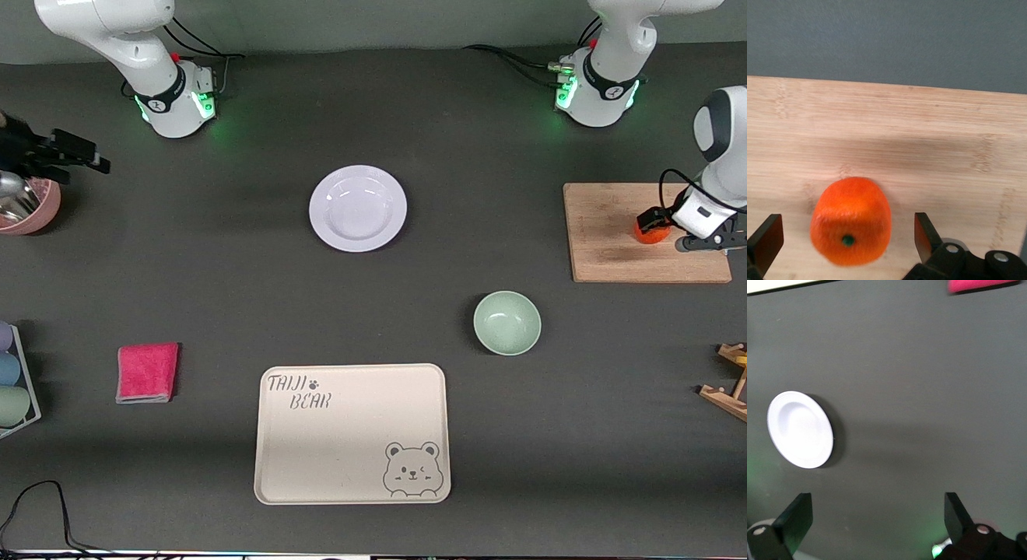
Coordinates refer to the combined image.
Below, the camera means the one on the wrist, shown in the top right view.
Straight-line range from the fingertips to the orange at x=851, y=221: 0.4 cm.
